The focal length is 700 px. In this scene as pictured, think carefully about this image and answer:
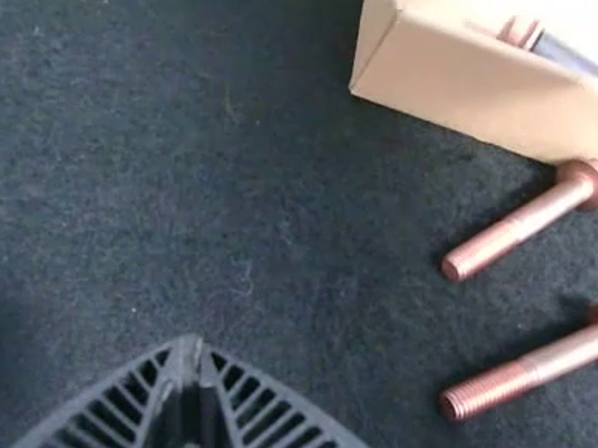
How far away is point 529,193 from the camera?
24.8 cm

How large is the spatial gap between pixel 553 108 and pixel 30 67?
0.169 m

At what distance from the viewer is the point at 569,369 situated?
209 mm

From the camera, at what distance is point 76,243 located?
0.192 metres

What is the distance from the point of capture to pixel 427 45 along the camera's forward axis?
22.0cm

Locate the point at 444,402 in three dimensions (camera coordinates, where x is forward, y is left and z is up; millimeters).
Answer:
(196, -41, -50)

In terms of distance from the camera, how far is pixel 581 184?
0.244 m

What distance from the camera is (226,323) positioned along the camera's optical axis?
7.49 inches

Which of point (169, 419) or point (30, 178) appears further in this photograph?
point (30, 178)

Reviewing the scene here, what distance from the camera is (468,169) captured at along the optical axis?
0.245 m

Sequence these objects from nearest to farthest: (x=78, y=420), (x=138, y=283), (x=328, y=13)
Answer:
1. (x=78, y=420)
2. (x=138, y=283)
3. (x=328, y=13)

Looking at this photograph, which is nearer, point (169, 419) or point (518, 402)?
point (169, 419)

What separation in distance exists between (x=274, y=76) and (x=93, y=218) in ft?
0.271

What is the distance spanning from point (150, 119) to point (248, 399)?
0.130 metres

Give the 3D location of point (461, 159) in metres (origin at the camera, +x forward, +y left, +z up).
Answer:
(0.246, -0.056, 0.022)

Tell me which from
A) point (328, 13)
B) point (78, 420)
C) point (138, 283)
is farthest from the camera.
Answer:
point (328, 13)

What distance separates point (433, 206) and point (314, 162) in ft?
0.138

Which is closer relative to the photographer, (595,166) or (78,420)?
(78,420)

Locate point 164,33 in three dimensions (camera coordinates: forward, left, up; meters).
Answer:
(0.236, 0.045, 0.064)

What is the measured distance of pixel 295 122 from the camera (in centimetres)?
23.3

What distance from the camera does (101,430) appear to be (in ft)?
0.326

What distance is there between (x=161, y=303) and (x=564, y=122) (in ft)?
0.484

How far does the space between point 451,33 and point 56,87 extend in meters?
0.122
